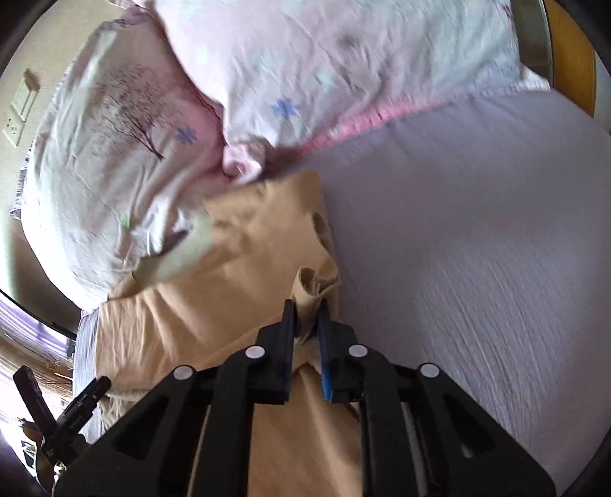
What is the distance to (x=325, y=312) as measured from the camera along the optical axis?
103 mm

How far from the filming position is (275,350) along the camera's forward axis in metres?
0.080

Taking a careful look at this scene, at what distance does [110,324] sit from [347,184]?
0.373 meters

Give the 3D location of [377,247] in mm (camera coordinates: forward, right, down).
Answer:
(152, 48, -1)

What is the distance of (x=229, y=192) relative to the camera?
24.0 centimetres

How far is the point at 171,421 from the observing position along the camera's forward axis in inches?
1.69

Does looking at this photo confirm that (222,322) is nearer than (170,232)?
Yes

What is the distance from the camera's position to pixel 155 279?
26.5 cm

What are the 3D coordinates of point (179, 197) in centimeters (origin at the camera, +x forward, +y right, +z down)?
(24.3, -14.8, -6.1)

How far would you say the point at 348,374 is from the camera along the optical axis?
0.069m

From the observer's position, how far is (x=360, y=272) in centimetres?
14.7

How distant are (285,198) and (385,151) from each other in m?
0.110

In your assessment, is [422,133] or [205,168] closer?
[422,133]

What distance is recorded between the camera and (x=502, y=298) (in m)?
0.092

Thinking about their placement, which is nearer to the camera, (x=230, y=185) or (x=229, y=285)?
(x=229, y=285)

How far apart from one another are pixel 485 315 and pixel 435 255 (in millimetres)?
49

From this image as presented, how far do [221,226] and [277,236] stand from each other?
84 millimetres

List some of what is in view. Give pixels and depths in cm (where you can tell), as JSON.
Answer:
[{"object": "tan garment", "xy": [237, 314], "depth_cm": 16.1}, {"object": "wall socket", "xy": [21, 103]}]
